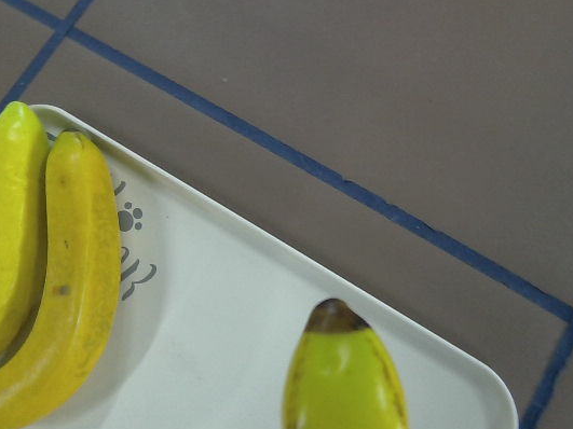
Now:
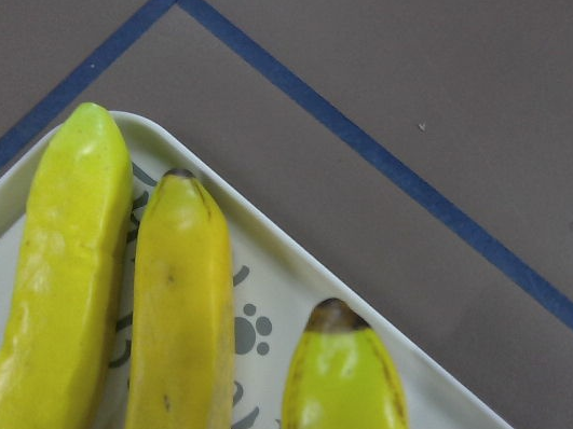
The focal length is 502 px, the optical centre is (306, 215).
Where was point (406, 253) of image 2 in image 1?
[221, 157]
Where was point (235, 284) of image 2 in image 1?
[118, 192]
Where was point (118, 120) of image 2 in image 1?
[34, 109]
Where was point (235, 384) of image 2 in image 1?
[123, 248]
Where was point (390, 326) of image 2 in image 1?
[211, 199]
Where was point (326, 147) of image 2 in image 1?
[166, 103]
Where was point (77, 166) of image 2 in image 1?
[9, 134]
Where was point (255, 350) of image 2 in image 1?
[134, 227]
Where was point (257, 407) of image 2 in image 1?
[138, 259]
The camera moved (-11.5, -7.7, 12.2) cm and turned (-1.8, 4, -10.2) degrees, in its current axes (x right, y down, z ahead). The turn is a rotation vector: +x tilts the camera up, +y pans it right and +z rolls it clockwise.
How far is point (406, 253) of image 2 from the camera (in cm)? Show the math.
Match in image 1: (221, 157)
Lens distortion: small
Without the rotation = (221, 157) rotated by (1.8, -4, 10.2) degrees = (197, 123)
Parallax in x = 197 - 406 = -209 px
Pixels from centre = 197 - 306 = -109 px
Depth = (focal length · move right - pixels from centre · move ahead) / parallax = (502 · (-11.5) - (-109) · 12.2) / (-209) = (-5773 - (-1329.8)) / (-209) = -4443.2 / (-209) = 21.3 cm
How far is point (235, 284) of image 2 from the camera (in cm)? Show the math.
Match in image 1: (118, 192)
Lens distortion: small
Without the rotation = (118, 192) rotated by (1.8, -4, 10.2) degrees = (85, 138)
Parallax in x = 85 - 235 = -150 px
Pixels from centre = 85 - 306 = -221 px
Depth = (focal length · move right - pixels from centre · move ahead) / parallax = (502 · (-11.5) - (-221) · 12.2) / (-150) = (-5773 - (-2696.2)) / (-150) = -3076.8 / (-150) = 20.5 cm
